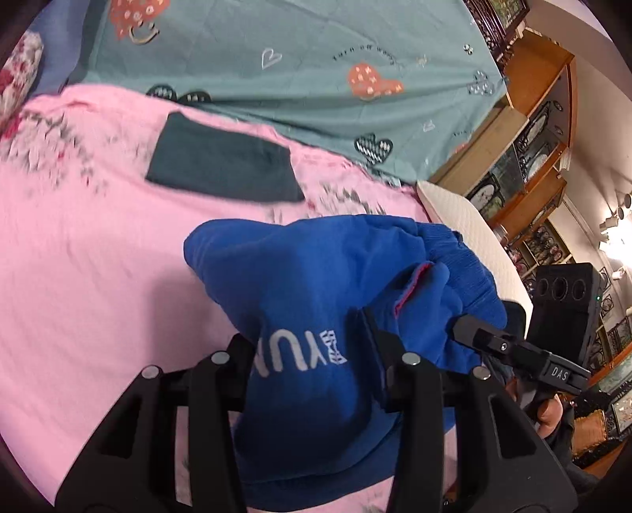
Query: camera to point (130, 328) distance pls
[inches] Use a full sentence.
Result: From where the picture was taken, point (130, 328) is about 7 in away.
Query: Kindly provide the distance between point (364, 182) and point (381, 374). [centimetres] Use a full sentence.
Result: As the crow flies, point (364, 182) to point (381, 374) is 64 cm.
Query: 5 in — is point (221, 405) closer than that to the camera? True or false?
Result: True
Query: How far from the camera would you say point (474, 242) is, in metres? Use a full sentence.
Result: Seen from the camera, point (474, 242) lies at a depth of 0.68 m.
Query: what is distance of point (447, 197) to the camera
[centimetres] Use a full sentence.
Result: The range from the camera to point (447, 197) is 81 cm.
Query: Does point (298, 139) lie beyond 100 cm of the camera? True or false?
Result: False
